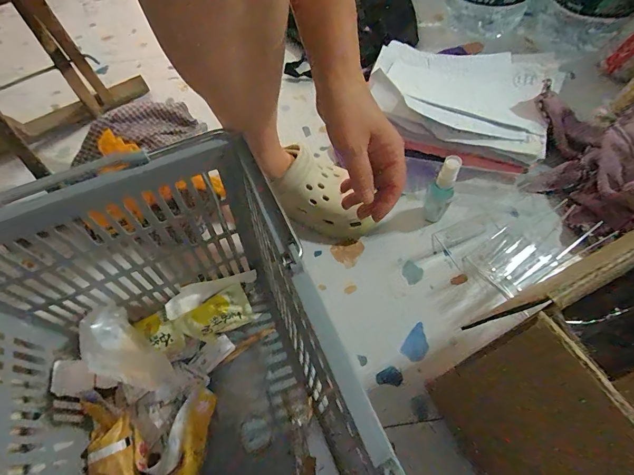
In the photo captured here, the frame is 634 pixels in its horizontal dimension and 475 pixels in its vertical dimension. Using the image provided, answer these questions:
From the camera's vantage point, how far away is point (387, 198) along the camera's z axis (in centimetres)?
34.7

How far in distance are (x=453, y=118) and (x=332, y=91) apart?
12.24 inches

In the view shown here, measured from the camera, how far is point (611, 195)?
1.581 ft

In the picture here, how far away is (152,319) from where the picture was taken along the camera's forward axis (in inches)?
17.70

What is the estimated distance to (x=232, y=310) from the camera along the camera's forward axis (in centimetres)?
45.1

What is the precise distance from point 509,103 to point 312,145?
0.344 meters

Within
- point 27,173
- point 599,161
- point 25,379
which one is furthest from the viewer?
point 27,173

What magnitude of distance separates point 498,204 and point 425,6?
0.532 metres

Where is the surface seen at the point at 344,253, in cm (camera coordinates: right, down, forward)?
(4.0, 2.3, 50.7)

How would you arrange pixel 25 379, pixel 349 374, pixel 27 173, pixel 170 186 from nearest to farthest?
1. pixel 349 374
2. pixel 25 379
3. pixel 170 186
4. pixel 27 173

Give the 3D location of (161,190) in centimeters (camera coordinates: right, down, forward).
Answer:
(-20.0, -6.0, 44.7)

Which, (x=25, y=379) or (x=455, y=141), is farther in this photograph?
(x=455, y=141)

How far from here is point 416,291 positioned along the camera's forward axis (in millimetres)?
477

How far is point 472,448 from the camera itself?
1.225 ft

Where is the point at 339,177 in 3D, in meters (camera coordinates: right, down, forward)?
(0.034, -0.089, 0.519)

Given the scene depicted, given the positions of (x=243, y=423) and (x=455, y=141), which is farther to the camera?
(x=455, y=141)

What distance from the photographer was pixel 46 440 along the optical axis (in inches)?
13.67

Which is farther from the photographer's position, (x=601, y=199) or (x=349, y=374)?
(x=601, y=199)

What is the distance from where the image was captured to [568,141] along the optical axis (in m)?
0.543

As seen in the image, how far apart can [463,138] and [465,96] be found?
0.108m

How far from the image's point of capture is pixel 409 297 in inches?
18.55

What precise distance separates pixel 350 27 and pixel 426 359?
0.376 meters

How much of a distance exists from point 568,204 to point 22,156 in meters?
0.802
